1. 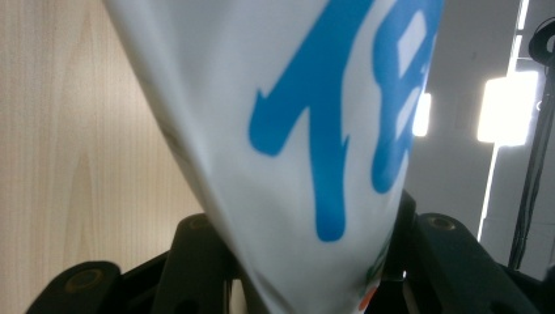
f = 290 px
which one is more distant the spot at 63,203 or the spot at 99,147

The spot at 99,147

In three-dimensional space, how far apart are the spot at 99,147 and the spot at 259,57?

18.3cm

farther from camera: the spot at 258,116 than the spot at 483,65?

Nope

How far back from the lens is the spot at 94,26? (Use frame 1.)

17.8cm

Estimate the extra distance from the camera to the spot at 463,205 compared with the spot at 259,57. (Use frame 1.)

156.5cm

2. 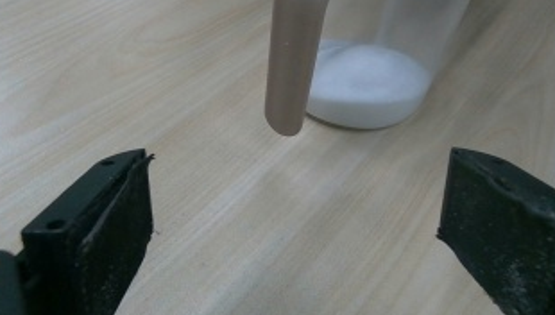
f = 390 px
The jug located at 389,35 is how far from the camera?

15.2cm

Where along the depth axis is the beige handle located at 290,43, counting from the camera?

12.8cm

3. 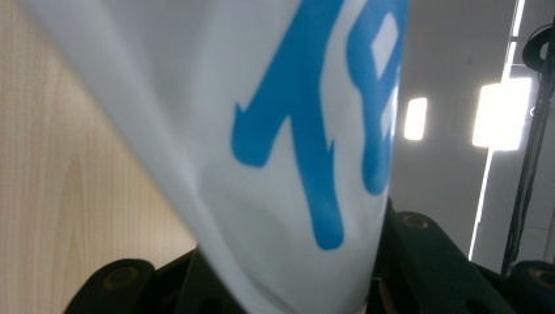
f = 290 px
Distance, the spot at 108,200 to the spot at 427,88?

160.0cm

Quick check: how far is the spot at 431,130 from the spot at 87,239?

164.6cm

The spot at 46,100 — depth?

15.3cm

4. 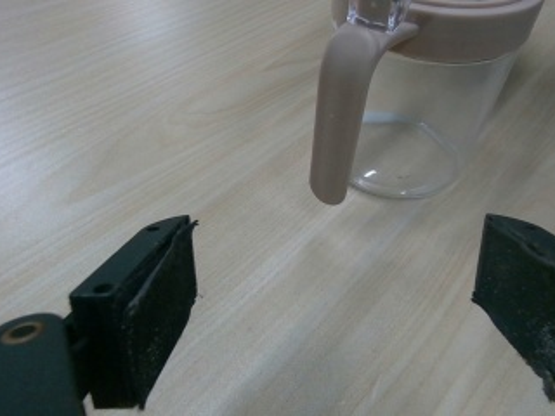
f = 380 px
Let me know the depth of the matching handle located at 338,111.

12.7cm

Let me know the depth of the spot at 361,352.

14.1cm

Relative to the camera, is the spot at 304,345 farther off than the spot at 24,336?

Yep

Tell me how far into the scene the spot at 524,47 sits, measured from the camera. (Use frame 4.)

28.8cm

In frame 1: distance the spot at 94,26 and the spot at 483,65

179.0cm

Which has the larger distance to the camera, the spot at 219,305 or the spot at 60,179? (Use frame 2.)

The spot at 60,179

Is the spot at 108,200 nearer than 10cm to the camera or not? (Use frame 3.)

Nope

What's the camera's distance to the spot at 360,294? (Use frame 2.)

14.5cm

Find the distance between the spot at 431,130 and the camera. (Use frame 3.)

151.8cm

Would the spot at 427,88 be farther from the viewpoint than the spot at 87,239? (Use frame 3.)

Yep

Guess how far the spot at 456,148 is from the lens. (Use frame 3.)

154.4cm

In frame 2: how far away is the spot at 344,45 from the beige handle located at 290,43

3.8cm

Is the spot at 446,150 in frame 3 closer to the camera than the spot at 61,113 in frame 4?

Nope

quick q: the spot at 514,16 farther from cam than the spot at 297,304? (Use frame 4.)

Nope

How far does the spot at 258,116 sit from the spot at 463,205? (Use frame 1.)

191.7cm

